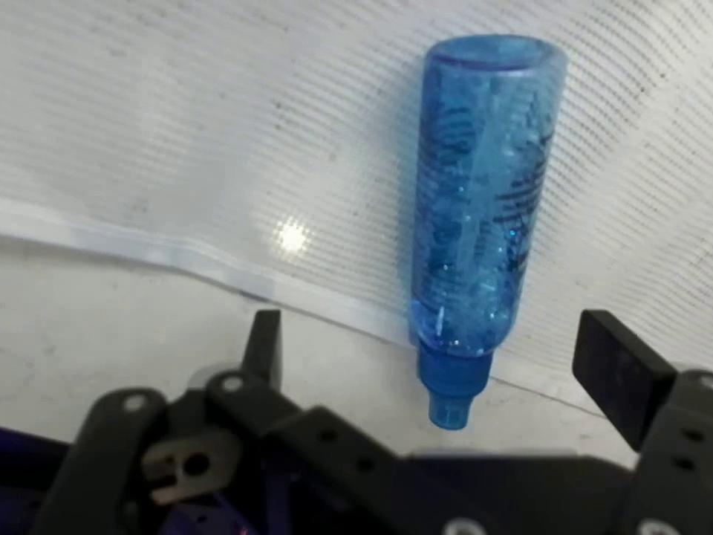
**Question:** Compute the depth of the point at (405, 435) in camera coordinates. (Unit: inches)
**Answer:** 8.6 in.

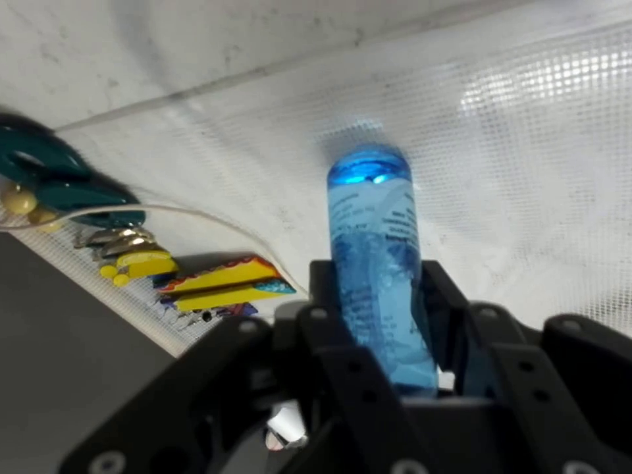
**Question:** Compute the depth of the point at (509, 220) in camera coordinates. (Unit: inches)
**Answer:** 7.6 in.

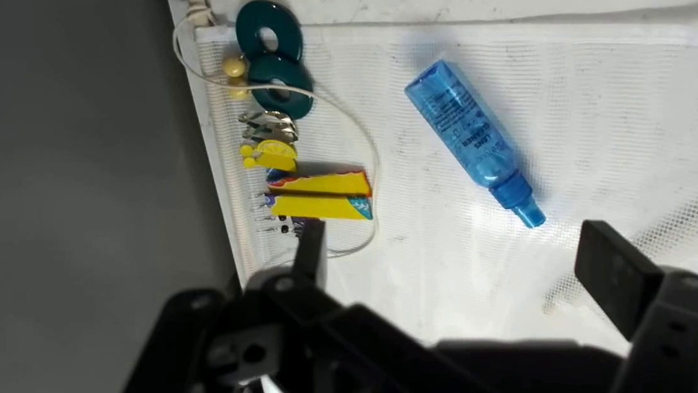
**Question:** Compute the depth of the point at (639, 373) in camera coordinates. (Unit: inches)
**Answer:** 3.0 in.

